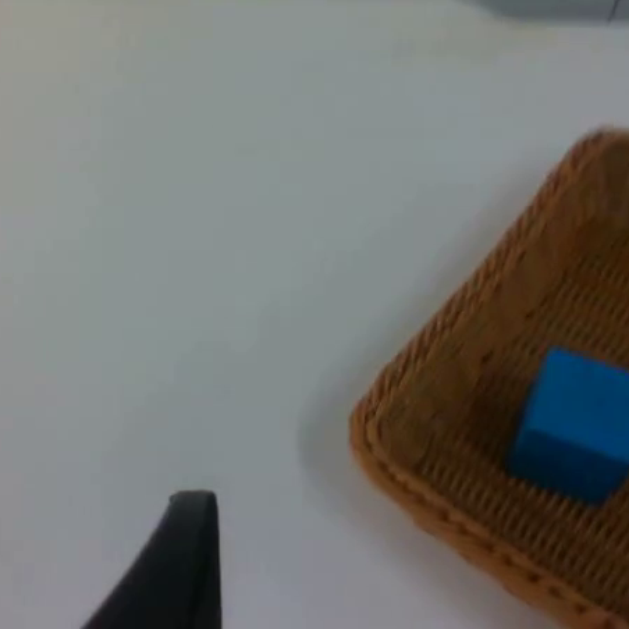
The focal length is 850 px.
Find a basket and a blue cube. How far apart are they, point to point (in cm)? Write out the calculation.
Basket: at (402, 377), depth ≈ 42.7 cm
Blue cube: at (580, 423), depth ≈ 40.8 cm
Gap across the image ≈ 8.3 cm
Depth gap = 42.7 - 40.8 = 1.9 cm
Straight-line distance = sqrt(gap across the image^2 + depth gap^2) = sqrt(8.3^2 + 1.9^2) = 8.5 cm
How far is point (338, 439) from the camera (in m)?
0.48
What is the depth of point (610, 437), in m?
0.40
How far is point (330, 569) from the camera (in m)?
0.43
